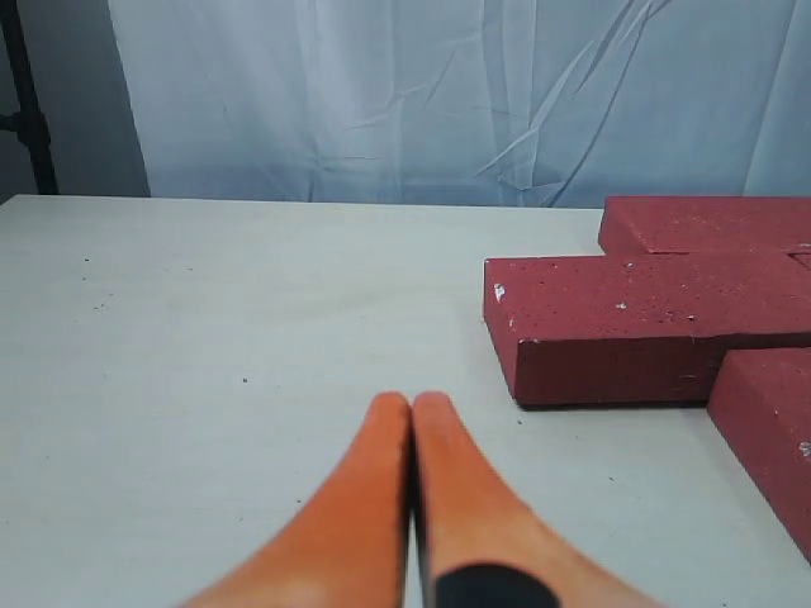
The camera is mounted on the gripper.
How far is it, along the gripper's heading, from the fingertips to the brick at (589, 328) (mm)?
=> Around 251 mm to go.
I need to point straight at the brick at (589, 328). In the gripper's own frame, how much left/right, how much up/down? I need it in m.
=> It's 0.114 m right and 0.095 m down.
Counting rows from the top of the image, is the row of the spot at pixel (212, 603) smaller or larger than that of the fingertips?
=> The row number is larger for the spot at pixel (212, 603).
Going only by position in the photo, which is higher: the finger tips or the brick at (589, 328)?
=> The brick at (589, 328) is higher in the photo.
